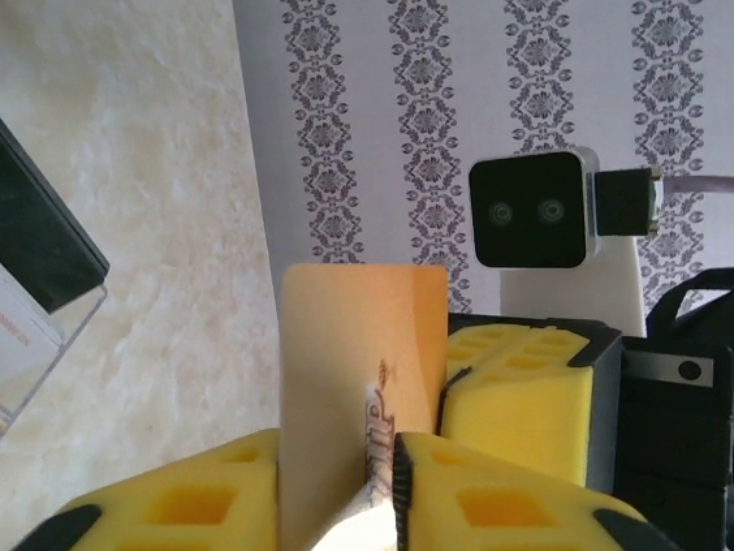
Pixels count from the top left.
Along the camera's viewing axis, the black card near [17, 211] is 18 cm out.
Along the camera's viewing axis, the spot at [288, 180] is 67 cm out.
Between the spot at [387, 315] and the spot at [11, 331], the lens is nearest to the spot at [387, 315].
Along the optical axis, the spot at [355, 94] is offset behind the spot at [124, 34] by 27 cm.
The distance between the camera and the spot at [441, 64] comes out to 62 cm.
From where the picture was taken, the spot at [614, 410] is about 15 cm away.
